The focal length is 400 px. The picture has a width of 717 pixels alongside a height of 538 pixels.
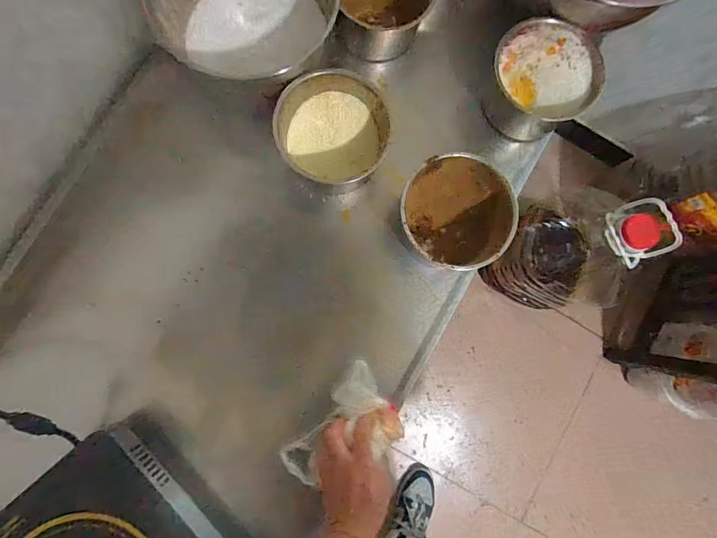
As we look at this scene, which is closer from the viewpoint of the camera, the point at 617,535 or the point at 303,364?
the point at 303,364

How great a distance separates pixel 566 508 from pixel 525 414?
284 millimetres

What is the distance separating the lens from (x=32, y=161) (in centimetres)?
50.2

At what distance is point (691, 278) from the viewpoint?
3.502 ft

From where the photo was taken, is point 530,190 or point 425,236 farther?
point 530,190

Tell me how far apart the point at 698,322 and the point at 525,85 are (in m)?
0.996

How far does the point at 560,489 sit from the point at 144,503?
1.161 m

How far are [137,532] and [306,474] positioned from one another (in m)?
0.209

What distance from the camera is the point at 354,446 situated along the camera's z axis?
521mm

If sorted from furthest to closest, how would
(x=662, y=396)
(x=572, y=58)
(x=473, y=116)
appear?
(x=662, y=396)
(x=473, y=116)
(x=572, y=58)

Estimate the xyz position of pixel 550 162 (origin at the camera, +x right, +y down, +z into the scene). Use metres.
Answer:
(0.635, -0.354, 1.310)

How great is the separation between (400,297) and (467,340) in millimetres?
692

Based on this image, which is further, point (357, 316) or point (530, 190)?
point (530, 190)

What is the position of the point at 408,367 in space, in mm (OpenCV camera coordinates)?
(75, 147, 600)

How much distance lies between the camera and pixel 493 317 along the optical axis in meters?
1.236

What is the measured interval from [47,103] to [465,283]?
582mm

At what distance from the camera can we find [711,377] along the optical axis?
112.5 centimetres

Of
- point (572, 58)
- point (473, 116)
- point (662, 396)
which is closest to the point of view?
point (572, 58)

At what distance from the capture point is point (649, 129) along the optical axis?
107.7 centimetres

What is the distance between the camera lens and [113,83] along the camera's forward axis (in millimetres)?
530

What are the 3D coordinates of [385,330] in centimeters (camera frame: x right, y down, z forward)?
(4.2, 9.4, 61.7)

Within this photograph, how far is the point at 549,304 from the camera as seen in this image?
1033 millimetres

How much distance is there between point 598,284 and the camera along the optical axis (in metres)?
1.266
